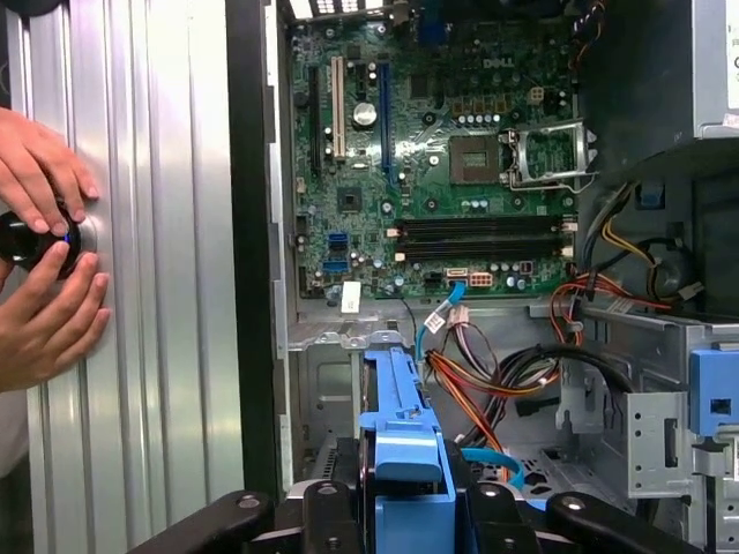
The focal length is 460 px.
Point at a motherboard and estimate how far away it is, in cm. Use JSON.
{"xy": [442, 144], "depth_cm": 39.8}
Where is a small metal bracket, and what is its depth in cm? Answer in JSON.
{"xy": [661, 439], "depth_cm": 25.6}
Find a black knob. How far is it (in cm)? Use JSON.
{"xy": [24, 247], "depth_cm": 38.1}
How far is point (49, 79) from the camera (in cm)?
42.8
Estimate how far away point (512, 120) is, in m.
0.394
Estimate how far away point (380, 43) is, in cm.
39.7
